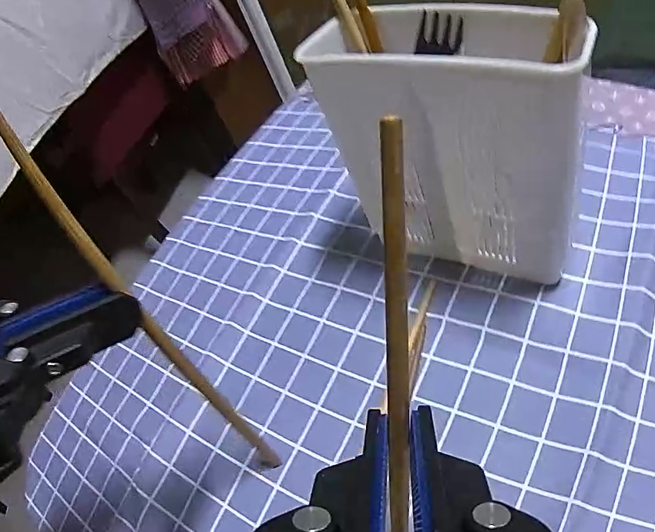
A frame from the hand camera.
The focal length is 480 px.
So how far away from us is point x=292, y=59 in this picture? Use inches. Approximately 53 inches.
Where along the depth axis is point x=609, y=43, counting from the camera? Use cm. Approximately 140 centimeters.
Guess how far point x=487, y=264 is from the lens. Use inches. Approximately 11 inches.
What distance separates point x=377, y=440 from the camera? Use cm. Approximately 11 centimeters.
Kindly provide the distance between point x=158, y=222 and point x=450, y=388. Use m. Approximately 1.38 meters.
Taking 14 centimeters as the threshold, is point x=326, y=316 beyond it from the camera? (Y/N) Y.
